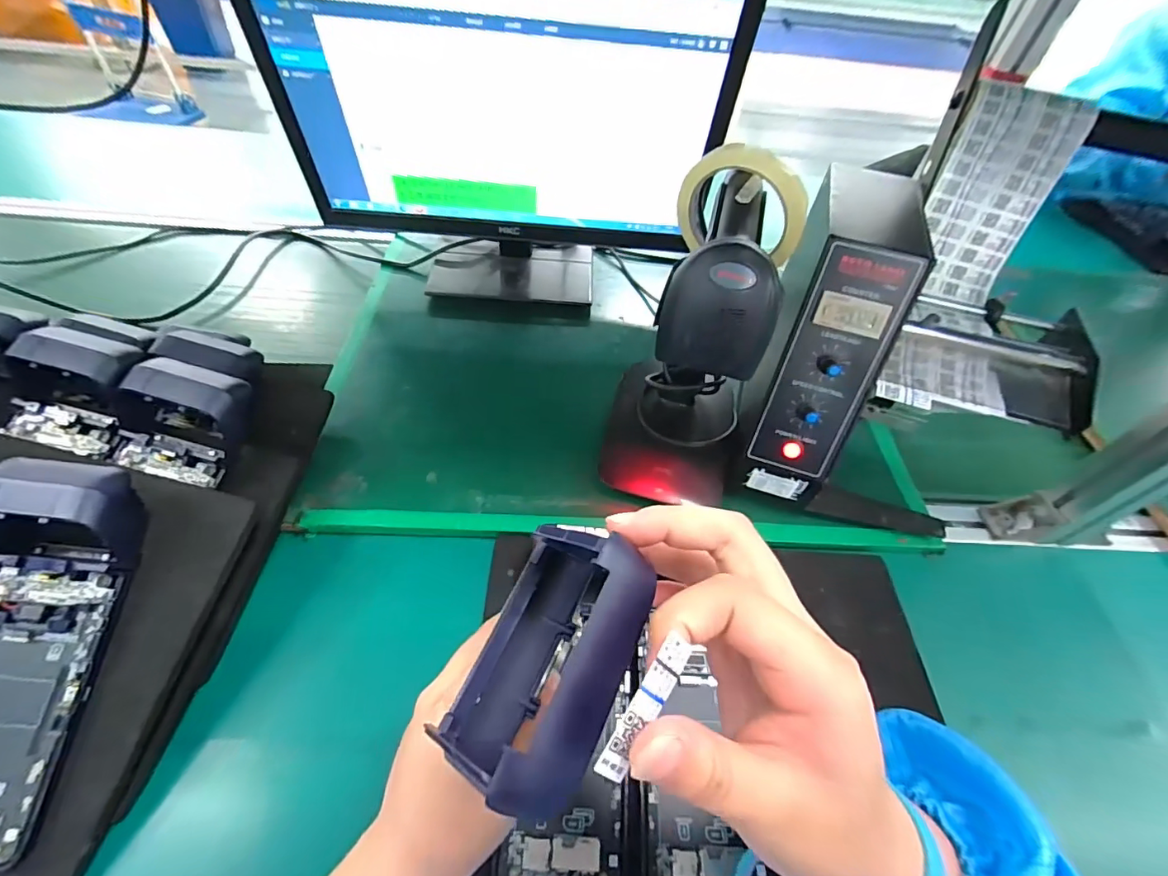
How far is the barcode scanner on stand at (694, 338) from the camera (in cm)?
40.1
